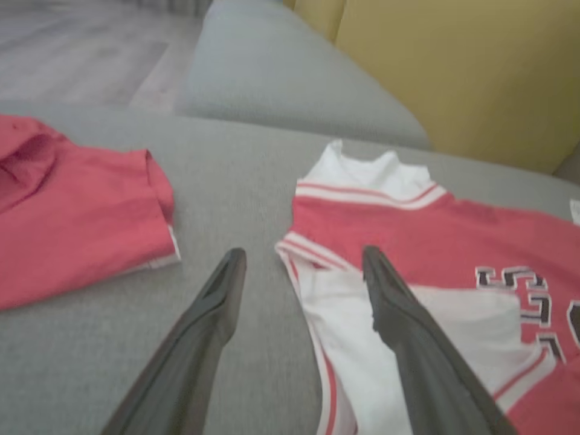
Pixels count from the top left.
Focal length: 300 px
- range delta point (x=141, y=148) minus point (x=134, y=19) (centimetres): -215
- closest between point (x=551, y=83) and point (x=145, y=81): point (x=551, y=83)
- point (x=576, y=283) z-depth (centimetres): 24
